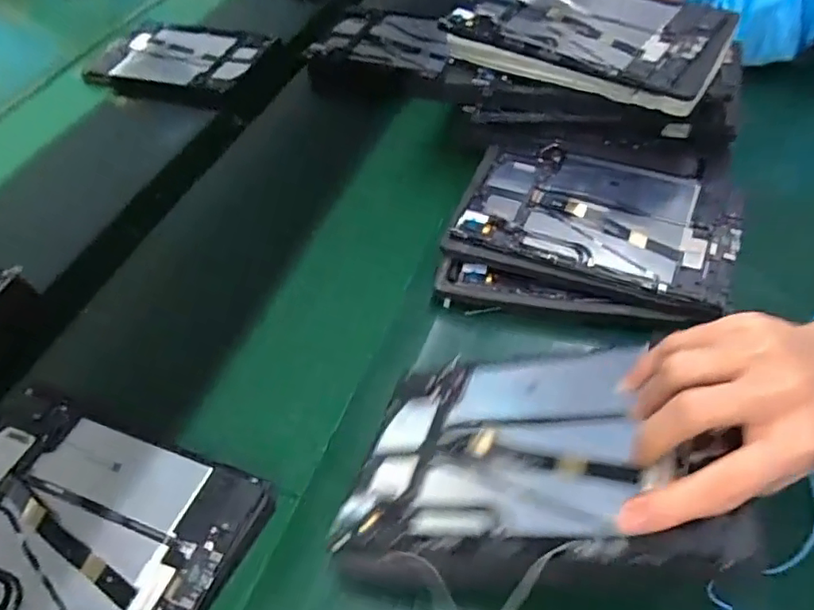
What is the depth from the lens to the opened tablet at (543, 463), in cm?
36.5
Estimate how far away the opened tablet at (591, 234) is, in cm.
54.3
